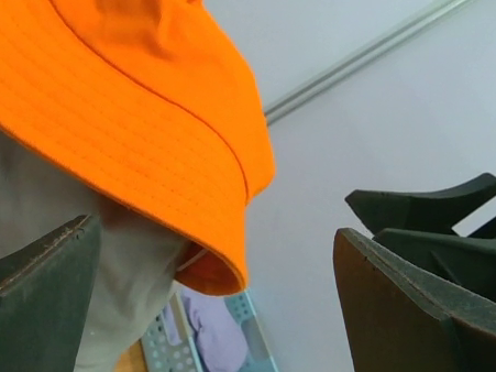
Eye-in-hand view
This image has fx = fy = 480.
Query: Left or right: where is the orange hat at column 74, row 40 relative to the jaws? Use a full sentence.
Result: To line up with the orange hat at column 74, row 40, the gripper must shift left.
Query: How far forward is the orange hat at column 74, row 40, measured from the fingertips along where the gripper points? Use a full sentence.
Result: The fingertips would draw level with the orange hat at column 74, row 40 after a forward move of 2.8 in.
